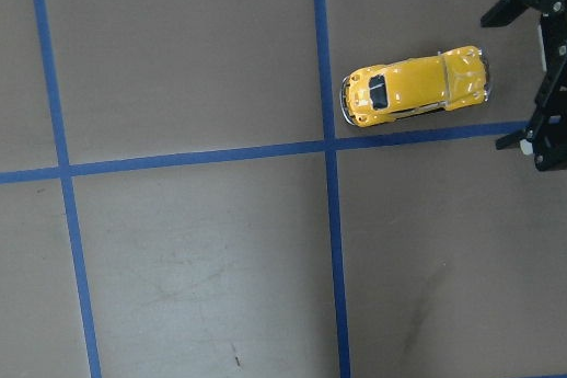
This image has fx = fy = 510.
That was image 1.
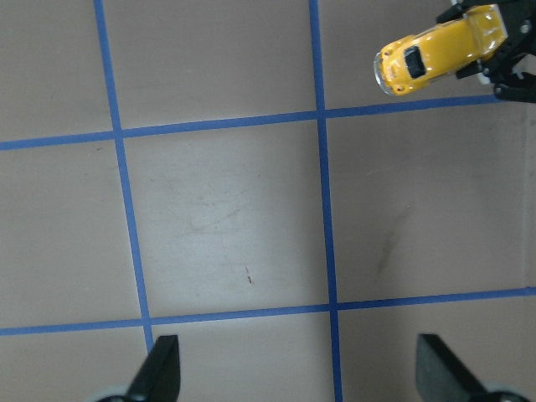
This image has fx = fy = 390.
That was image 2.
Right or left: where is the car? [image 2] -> right
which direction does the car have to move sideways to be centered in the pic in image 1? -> left
